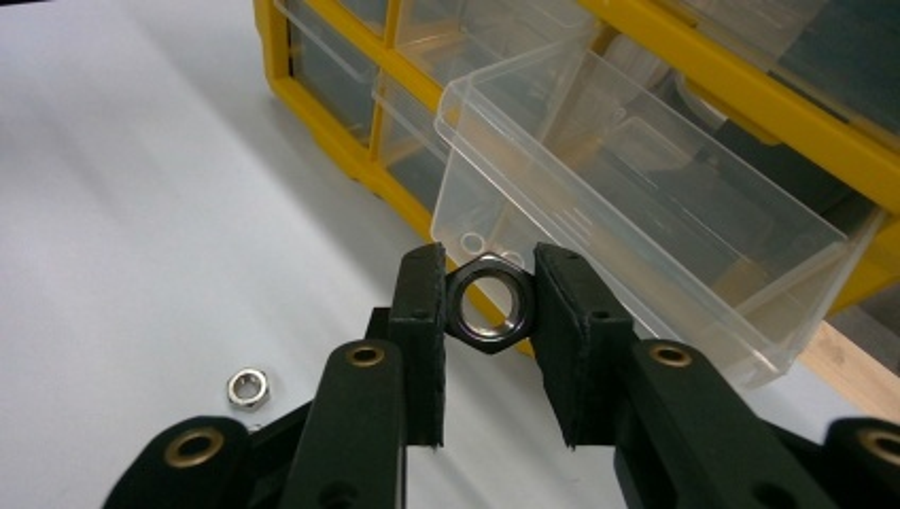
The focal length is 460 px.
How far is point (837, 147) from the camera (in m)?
0.145
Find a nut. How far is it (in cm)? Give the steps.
Pixel: (249, 384)
Edges: (228, 390), (268, 390)
Span in the image = 268 − 228 = 40 px
Actual span ≈ 2.3 cm
Distance from the camera = focal length × actual span ÷ span in the image = 460 × 2.3 ÷ 40 = 26.4 cm
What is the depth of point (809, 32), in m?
0.144
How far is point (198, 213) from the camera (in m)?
0.323
